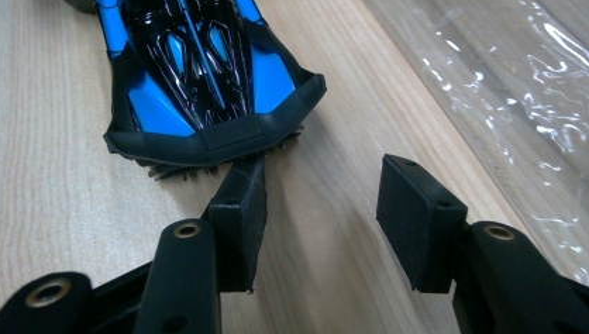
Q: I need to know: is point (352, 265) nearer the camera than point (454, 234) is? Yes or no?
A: No.
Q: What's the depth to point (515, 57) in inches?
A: 6.5
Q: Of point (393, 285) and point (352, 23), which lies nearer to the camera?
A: point (393, 285)
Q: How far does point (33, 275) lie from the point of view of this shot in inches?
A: 3.9
